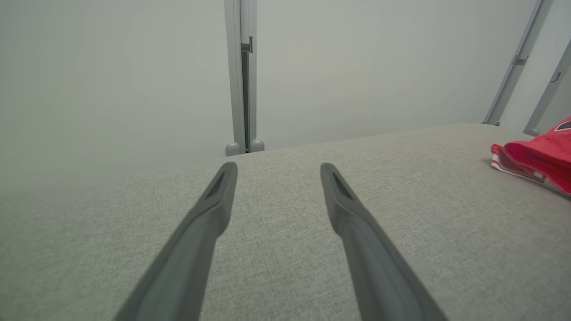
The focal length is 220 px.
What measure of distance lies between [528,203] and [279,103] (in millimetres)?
503

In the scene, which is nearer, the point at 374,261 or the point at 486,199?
the point at 374,261

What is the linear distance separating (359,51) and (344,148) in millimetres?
405

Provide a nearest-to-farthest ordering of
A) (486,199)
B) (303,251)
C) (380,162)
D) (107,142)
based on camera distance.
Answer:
(303,251) < (486,199) < (380,162) < (107,142)

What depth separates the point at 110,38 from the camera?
1.319 feet

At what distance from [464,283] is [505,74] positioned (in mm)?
1138

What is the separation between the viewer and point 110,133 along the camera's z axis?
18.88 inches

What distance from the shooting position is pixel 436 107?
31.64 inches

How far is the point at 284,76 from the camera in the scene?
561 millimetres

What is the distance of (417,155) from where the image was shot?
30.1 cm

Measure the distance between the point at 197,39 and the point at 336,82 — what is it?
37.0 centimetres

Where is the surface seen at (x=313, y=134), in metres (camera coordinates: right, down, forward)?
(0.088, -0.066, 0.679)

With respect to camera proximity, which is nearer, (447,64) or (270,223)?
(270,223)

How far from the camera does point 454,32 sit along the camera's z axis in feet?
2.183

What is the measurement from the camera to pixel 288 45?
0.527 meters

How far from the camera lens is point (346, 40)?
568mm

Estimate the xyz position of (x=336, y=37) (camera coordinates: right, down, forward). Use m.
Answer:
(0.133, -0.305, 0.556)
